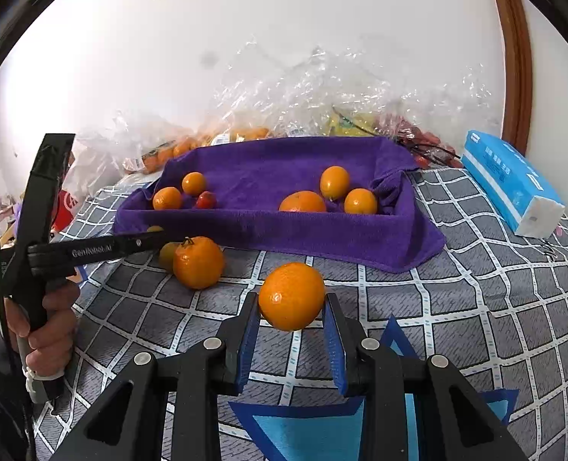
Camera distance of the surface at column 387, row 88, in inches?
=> approximately 11.4 in
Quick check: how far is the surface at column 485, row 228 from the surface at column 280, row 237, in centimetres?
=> approximately 20.2 cm
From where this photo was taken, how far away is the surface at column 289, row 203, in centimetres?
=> approximately 20.4 cm
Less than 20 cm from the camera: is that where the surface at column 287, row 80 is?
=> no
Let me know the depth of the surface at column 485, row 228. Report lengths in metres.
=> approximately 0.167 m
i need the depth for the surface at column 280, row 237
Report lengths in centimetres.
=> approximately 19.5 cm
